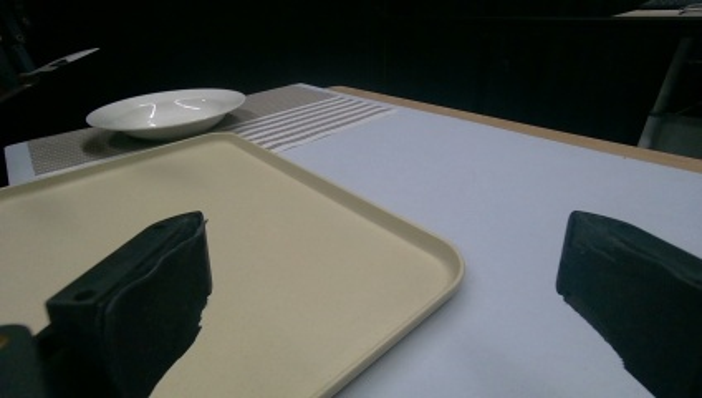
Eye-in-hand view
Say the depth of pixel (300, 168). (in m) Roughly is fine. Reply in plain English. It's roughly 0.36m from the lens.
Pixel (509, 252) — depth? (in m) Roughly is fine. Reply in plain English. Its depth is about 0.26m.
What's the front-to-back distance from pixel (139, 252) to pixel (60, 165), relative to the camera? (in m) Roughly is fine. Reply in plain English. Pixel (60, 165) is farther by 0.36m.
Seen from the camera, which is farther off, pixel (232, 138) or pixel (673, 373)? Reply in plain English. Pixel (232, 138) is farther.
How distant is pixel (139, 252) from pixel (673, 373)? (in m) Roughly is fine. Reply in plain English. It comes to 0.10m.
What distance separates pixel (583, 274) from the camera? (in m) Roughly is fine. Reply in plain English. Roughly 0.08m.
